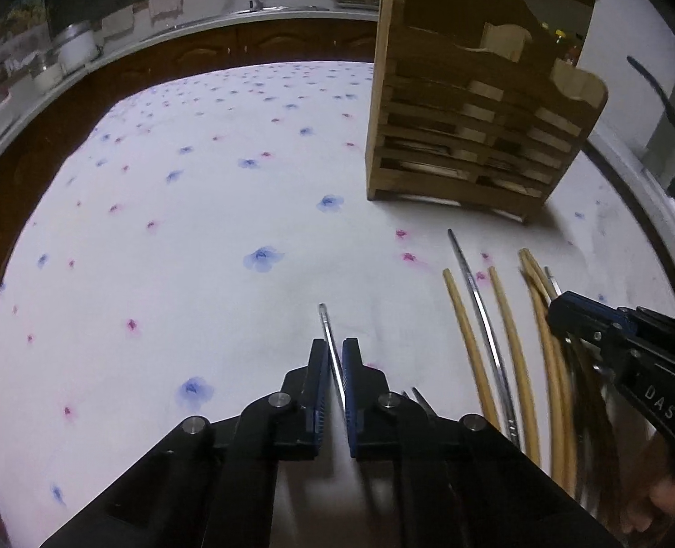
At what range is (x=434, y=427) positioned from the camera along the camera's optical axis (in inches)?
2.73

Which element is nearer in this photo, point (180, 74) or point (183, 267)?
point (183, 267)

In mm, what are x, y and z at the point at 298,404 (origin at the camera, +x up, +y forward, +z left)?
(-41, 81, 12)

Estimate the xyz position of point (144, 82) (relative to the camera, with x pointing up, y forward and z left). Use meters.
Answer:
(0.818, 0.756, 0.813)

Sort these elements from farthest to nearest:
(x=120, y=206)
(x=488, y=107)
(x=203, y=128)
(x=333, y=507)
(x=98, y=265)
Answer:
(x=203, y=128), (x=120, y=206), (x=98, y=265), (x=488, y=107), (x=333, y=507)

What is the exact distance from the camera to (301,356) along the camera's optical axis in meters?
0.125

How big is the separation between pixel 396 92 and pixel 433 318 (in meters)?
0.121

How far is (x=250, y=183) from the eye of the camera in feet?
0.607

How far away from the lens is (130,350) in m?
0.114

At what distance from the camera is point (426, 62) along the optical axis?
10.2 centimetres

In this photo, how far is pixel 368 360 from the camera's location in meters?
0.126

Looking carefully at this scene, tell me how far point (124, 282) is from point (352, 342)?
0.458ft

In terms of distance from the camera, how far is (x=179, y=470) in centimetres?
4.8

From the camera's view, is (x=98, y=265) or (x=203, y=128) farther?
(x=203, y=128)

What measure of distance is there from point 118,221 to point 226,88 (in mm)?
247

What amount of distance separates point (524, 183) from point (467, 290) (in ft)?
0.308

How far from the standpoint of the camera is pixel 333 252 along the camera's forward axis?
15.7 centimetres

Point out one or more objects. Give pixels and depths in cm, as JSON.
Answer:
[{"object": "tablecloth", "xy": [186, 214], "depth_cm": 16.6}, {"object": "thin metal chopstick", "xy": [328, 329], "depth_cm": 13.3}, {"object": "wooden utensil rack", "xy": [472, 114], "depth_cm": 12.4}]
